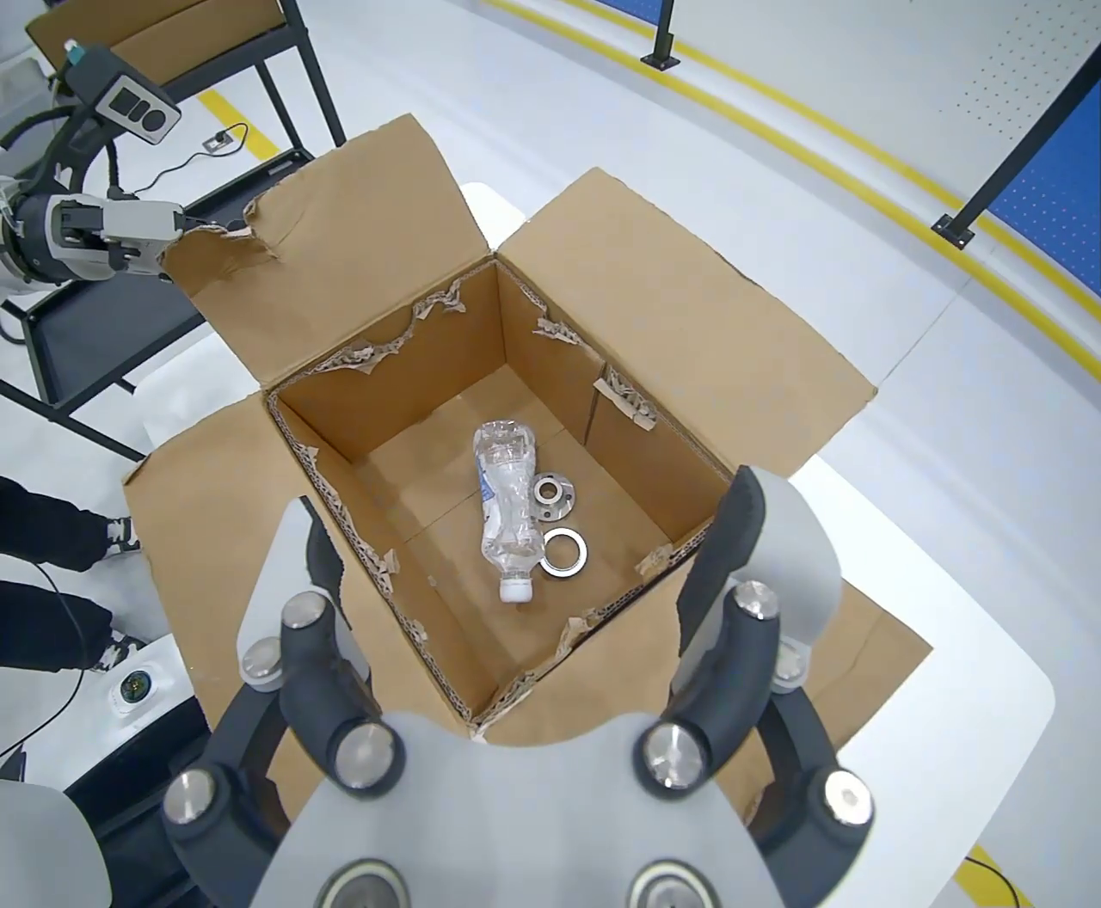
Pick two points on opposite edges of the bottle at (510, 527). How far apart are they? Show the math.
Physical span: about 17.1 cm
Opposite edges: (503, 421), (516, 602)
Span in pixels = sqrt((516 - 503)^2 + (602 - 421)^2) = 181 px
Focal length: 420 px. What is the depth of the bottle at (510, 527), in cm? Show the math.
Distance from the camera = focal length * physical span / span in pixels = 420 * 17.1 / 181 = 39.7 cm
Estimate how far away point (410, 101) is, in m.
1.759
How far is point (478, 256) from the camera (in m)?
0.359
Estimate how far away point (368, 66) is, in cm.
189.0
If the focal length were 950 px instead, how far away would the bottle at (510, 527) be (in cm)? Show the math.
Distance from the camera = focal length * physical span / span in pixels = 950 * 17.1 / 181 = 89.8 cm
